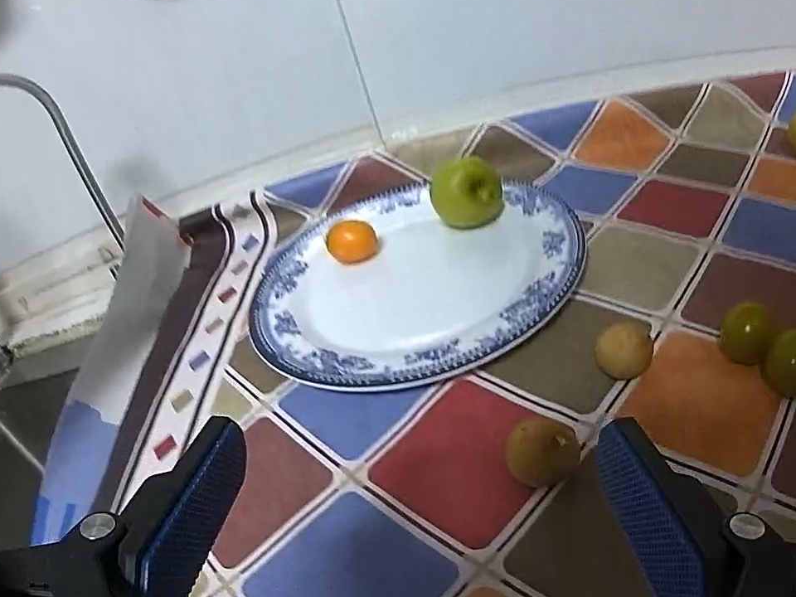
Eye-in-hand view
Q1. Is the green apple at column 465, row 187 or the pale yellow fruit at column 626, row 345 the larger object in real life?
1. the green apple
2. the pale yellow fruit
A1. 1.

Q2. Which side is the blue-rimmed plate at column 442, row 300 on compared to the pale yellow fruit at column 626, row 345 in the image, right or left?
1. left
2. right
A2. 1.

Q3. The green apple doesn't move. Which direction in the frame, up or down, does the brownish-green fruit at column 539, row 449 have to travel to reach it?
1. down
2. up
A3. 2.

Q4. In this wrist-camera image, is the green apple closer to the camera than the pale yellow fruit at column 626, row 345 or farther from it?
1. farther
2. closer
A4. 1.

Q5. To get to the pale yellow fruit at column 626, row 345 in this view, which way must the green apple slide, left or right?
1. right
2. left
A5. 1.

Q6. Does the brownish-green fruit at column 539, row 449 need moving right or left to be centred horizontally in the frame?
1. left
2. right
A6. 1.

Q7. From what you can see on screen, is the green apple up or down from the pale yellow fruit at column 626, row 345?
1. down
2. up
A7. 2.

